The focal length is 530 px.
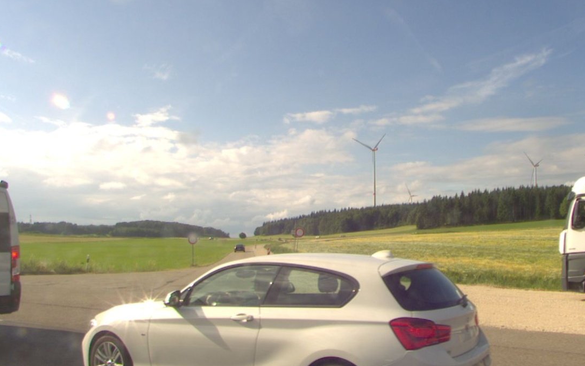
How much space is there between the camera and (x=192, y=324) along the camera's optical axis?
4.73m

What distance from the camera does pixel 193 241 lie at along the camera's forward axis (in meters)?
43.2

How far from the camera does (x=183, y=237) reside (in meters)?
43.2

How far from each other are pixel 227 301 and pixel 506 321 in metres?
8.09

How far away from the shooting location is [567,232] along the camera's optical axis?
603 inches

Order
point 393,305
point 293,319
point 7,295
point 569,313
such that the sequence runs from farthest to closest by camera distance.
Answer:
point 569,313
point 7,295
point 293,319
point 393,305

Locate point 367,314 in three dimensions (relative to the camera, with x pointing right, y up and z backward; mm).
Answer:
(571, -958, -3913)

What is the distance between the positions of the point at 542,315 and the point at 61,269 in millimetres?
29214

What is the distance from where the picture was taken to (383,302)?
391 cm

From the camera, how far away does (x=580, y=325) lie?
1025cm

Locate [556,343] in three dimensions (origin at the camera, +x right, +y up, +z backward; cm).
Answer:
(424, -246, -808)

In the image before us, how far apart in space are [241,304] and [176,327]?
27.5 inches

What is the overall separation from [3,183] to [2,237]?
0.91 metres

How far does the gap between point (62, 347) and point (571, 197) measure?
13904mm

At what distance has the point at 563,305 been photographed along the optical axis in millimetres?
13950

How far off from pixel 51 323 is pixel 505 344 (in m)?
8.56

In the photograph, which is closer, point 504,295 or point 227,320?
point 227,320

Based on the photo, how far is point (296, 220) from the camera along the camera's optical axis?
43456 mm

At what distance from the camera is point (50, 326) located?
1012cm

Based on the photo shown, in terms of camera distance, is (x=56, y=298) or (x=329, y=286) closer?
(x=329, y=286)

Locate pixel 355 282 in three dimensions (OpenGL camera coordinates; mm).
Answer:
(497, -751, -4078)

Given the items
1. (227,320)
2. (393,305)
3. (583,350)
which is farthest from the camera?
(583,350)

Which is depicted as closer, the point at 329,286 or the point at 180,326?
the point at 180,326
